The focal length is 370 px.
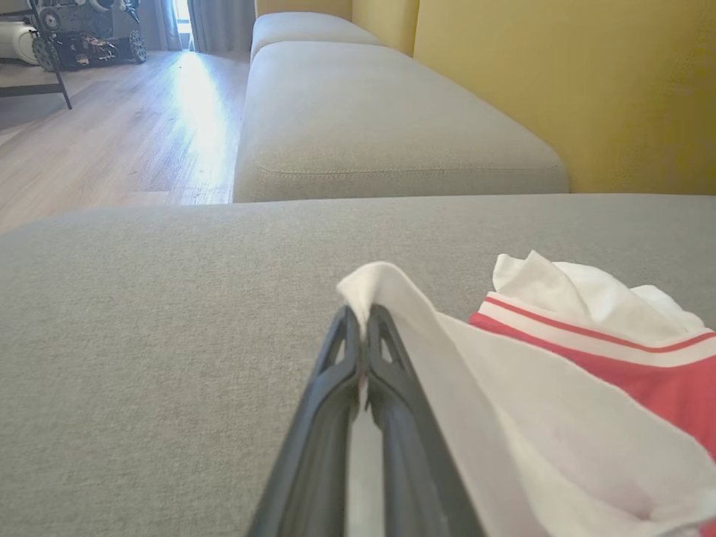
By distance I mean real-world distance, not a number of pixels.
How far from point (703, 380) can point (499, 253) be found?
15.3 centimetres

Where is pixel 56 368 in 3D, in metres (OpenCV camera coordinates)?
(-0.172, 0.057, 0.201)

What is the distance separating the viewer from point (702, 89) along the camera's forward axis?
0.51 meters

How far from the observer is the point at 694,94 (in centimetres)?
51.0

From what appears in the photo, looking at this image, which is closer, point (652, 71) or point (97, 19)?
point (652, 71)

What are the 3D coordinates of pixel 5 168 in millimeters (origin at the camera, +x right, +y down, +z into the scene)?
(-1206, -343, 1217)

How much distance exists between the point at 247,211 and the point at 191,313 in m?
0.16

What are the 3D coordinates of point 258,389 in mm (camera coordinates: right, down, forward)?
(-53, 65, 193)

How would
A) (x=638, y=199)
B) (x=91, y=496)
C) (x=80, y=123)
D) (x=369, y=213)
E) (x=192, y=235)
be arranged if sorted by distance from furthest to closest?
(x=80, y=123) > (x=638, y=199) > (x=369, y=213) > (x=192, y=235) > (x=91, y=496)

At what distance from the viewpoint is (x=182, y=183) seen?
1.21 meters

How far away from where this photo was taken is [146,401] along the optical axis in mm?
186

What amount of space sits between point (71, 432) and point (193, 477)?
7.0cm

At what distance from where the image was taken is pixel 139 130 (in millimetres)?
1557

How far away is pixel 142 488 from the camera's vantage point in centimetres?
15.4

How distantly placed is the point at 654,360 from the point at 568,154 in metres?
0.58

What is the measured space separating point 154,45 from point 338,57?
2.71m

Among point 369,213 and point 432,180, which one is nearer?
point 369,213

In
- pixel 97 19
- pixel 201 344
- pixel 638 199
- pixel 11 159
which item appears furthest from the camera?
pixel 97 19

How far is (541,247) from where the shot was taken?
31.4 cm

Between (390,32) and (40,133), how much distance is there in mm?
1541

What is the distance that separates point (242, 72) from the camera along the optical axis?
2.50 meters

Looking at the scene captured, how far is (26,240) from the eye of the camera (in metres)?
0.31

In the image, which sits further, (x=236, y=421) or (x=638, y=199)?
(x=638, y=199)
